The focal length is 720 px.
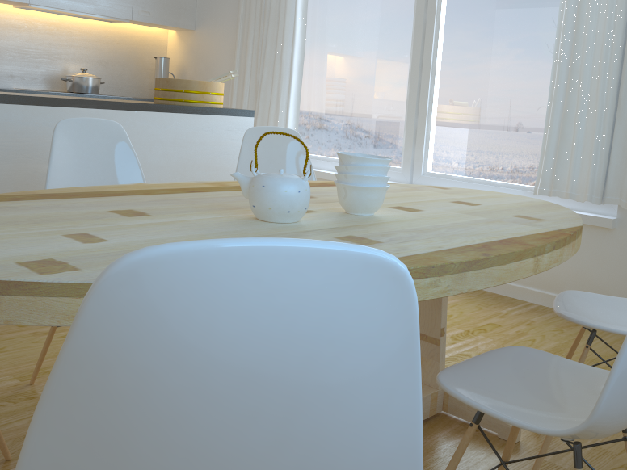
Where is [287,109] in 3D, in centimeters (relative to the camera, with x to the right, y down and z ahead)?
(-19, -90, 511)

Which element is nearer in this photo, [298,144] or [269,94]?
[298,144]

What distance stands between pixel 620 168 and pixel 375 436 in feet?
10.6

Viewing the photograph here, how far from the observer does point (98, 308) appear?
1.82ft

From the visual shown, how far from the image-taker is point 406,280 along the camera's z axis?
614mm

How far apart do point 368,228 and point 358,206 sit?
0.19 metres

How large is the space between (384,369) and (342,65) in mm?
4498

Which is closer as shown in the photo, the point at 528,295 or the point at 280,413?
the point at 280,413

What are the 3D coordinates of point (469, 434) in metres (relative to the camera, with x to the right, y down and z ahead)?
(0.31, 0.40, 1.47)

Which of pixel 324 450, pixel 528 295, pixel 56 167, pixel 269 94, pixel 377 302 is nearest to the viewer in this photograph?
pixel 377 302

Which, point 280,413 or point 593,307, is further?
point 593,307

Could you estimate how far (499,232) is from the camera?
177 cm

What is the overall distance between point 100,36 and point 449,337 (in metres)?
4.00

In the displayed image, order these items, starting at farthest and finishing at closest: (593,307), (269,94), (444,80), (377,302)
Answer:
(269,94) > (444,80) > (593,307) > (377,302)

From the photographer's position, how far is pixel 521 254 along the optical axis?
1559 millimetres

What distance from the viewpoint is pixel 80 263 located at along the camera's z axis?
117cm

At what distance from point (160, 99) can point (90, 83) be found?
193 cm

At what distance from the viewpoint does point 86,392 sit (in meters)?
0.59

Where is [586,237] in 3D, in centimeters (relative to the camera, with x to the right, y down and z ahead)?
(145, 1, 375)

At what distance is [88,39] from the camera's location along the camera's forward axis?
571cm

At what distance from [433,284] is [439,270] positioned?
3 cm

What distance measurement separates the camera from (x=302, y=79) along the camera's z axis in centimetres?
524

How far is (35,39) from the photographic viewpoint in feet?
17.7
